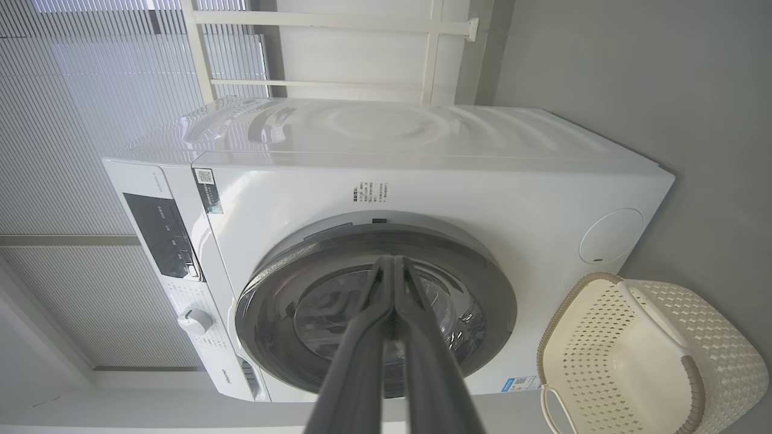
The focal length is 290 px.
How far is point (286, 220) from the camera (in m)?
0.43
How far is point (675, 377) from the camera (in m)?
0.43
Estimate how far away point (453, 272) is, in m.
0.45
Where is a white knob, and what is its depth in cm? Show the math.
Pixel: (193, 321)
Edge pixels: (184, 310), (205, 332)
Span in pixels = √((205 − 184)² + (332 − 310)²) = 30 px
True span ≈ 5.4 cm
Distance from the camera = focal length × true span ÷ span in pixels = 290 × 5.4 ÷ 30 = 52.2 cm
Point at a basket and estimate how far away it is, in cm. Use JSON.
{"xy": [711, 355], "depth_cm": 31.4}
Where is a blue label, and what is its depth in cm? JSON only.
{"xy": [522, 383], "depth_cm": 71.7}
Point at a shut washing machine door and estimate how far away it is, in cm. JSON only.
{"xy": [283, 313], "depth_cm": 51.5}
